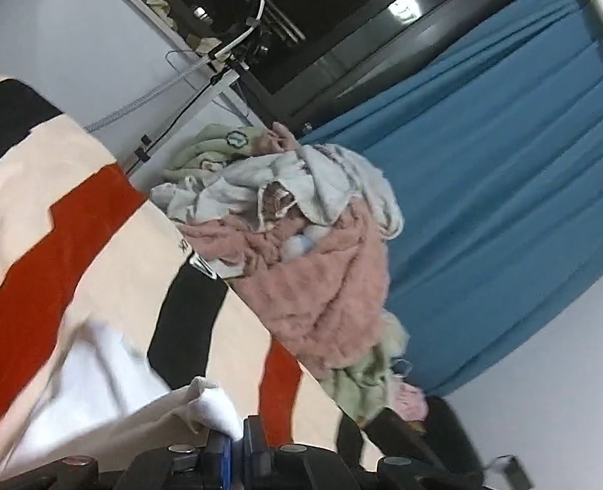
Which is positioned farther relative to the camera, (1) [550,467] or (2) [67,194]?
(1) [550,467]

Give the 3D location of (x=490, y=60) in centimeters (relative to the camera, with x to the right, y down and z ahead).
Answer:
(78.7, -76.9, 175.9)

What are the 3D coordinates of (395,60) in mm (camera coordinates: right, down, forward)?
(409, -782, 1890)

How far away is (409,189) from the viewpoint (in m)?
1.910

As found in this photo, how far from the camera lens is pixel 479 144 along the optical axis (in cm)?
187.8

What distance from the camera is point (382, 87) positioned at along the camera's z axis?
6.286 feet

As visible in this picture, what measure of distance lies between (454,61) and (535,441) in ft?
5.140

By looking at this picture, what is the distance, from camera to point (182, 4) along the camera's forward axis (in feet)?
5.507

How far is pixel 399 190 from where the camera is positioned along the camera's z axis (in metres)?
1.904

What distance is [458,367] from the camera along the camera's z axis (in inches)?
88.60

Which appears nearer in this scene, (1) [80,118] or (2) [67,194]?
(2) [67,194]

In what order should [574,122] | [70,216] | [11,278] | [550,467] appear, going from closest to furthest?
[11,278] → [70,216] → [550,467] → [574,122]

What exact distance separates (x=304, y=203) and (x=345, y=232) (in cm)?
14.4

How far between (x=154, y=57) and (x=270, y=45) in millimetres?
466

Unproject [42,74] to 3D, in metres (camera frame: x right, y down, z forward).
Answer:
(-0.951, -0.691, 1.558)

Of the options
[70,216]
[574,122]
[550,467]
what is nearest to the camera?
[70,216]

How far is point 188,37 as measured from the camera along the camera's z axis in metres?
1.700

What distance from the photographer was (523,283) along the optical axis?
212.1 cm

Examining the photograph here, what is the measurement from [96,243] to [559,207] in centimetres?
207.5

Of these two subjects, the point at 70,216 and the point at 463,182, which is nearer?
the point at 70,216

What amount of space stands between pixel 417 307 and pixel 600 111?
131.9 centimetres

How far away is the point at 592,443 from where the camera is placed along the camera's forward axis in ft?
5.030

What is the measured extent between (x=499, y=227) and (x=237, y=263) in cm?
125.5
